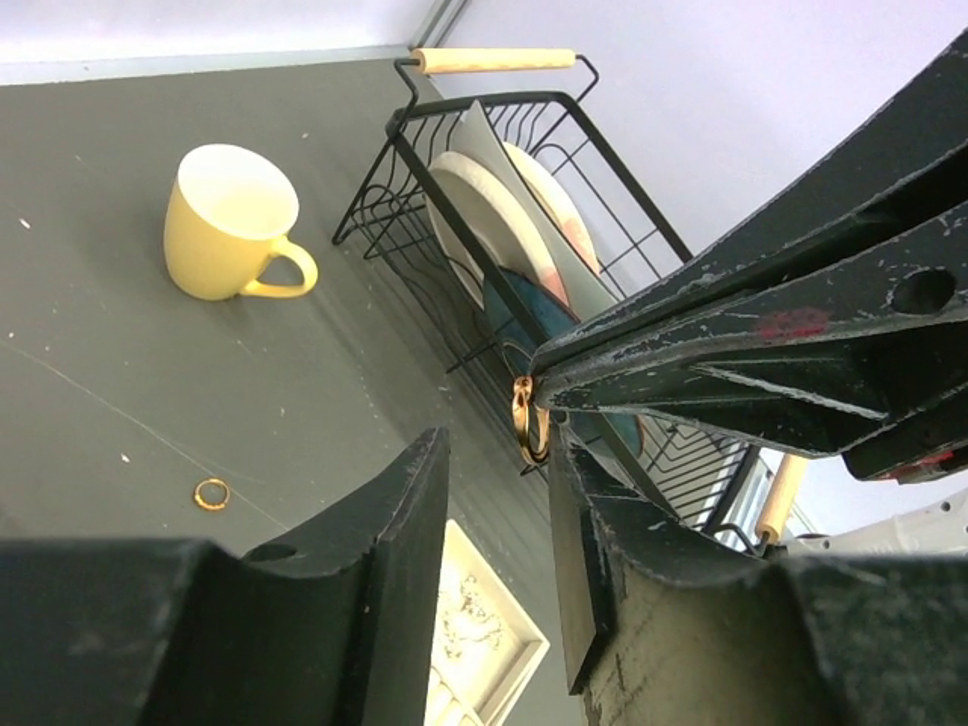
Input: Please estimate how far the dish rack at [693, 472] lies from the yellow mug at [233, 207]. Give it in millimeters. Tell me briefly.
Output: ~607 mm
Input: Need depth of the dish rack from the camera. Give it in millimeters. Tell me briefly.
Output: It's roughly 756 mm from the lens.
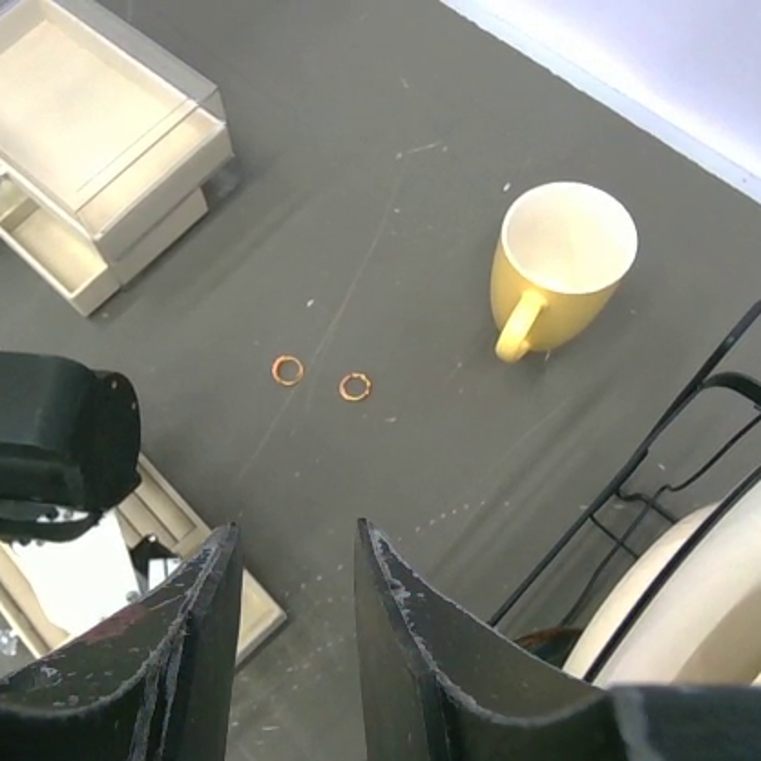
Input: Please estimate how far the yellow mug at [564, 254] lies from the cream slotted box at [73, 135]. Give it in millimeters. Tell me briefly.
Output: ~384 mm
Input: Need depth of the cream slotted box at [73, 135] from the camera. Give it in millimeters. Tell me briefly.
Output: It's roughly 559 mm from the lens.
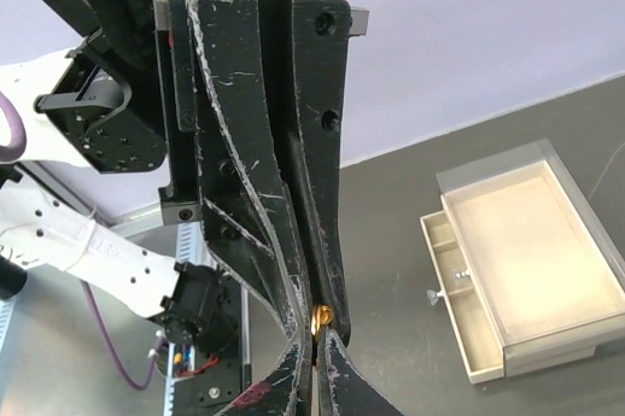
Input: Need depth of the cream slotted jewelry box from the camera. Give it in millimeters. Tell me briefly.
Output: It's roughly 519 mm from the lens.
